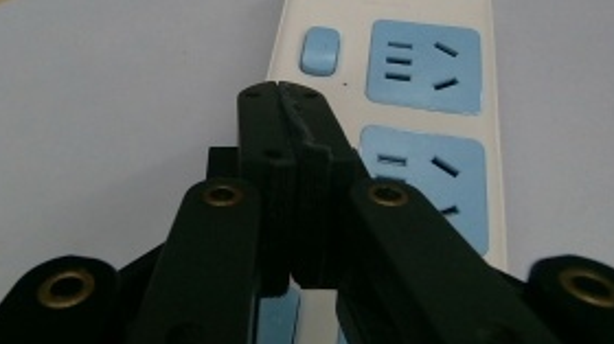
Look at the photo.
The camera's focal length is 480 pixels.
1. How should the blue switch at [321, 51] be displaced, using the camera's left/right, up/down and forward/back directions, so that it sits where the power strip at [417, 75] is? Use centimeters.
3 cm right, then 1 cm down, then 1 cm back
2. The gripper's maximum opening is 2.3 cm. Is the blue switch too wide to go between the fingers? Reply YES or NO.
NO
